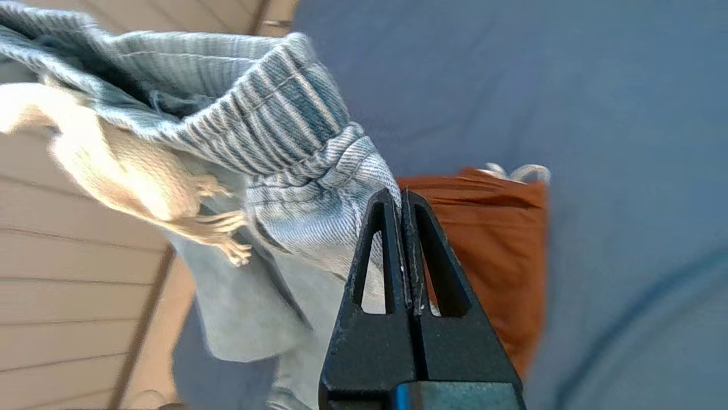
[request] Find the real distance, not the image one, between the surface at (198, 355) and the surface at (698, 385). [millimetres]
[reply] The distance is about 634 millimetres.
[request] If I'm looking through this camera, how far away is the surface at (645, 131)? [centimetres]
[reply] 39.7 centimetres or so.
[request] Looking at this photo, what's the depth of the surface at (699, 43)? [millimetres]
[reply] About 400 millimetres.
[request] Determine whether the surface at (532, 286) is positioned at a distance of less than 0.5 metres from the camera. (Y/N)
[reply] Y
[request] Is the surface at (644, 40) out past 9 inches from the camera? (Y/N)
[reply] Y
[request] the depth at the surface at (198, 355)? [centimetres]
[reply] It's about 59.4 centimetres away.
